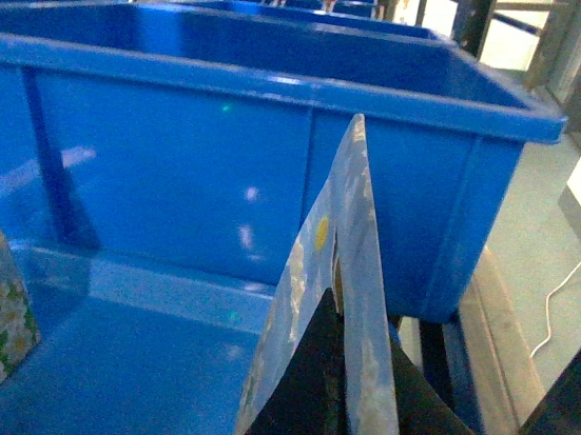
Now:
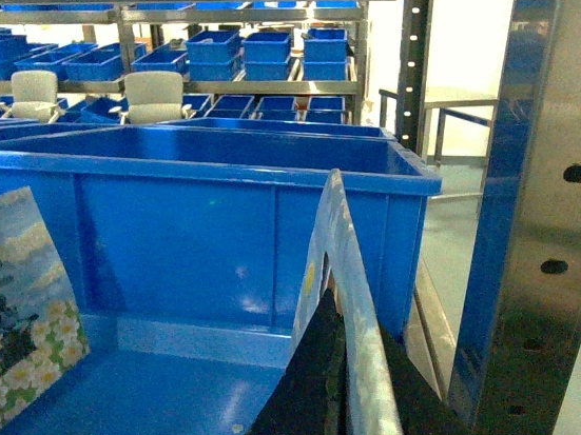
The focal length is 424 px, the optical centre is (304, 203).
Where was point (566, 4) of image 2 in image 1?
out of view
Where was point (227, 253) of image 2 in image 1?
[234, 192]
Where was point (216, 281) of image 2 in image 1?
[219, 226]
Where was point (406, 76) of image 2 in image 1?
out of view
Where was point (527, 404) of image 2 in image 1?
out of view
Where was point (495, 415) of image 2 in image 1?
out of view
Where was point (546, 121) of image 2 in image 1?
out of view
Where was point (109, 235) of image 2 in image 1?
[76, 154]
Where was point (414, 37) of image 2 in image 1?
out of view
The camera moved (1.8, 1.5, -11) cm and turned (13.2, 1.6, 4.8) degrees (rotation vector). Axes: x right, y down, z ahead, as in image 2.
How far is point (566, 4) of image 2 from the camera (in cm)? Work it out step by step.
Same point in image 1: out of view, so can't triangulate
Depth by eye ≈ 17.0 cm
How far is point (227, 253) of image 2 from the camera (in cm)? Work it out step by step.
Same point in image 1: (234, 192)
Lens distortion: small
Without the rotation = (234, 192) rotated by (-13.2, -1.6, -4.8) degrees = (223, 298)
Shift in y = 298 - 253 = 45 px
Pixels from centre = 298 - 203 = 95 px
Depth = (focal length · move down - pixels from centre · move ahead) / shift = (424 · 1.5 - 95 · (-11)) / 45 = (636 - (-1045)) / 45 = 1681 / 45 = 37.4 cm
